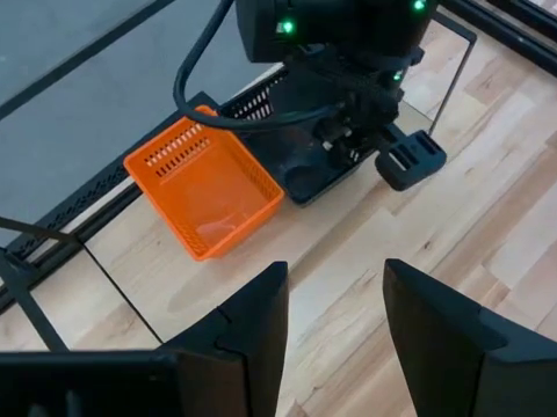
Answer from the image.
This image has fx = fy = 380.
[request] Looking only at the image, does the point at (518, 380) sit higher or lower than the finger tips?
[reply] lower
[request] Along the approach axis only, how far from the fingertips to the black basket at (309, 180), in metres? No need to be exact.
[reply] around 0.37 metres
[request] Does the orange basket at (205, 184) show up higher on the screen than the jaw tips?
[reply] yes
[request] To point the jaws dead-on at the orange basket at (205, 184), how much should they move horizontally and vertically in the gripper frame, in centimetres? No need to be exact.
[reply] left 13 centimetres / down 7 centimetres
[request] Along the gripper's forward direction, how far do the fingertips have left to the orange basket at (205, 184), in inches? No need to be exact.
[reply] around 14 inches
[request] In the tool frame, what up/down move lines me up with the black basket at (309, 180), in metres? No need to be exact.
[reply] down 0.07 metres
